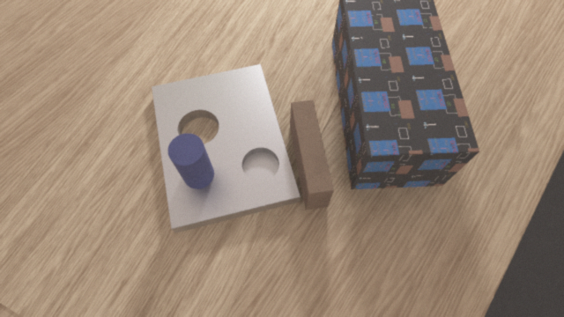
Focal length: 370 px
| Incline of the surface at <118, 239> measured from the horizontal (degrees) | 0 deg |
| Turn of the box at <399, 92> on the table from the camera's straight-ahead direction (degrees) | 3 deg |
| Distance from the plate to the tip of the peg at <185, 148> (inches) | 3 in |
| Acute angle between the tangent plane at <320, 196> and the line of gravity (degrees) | 1 deg |
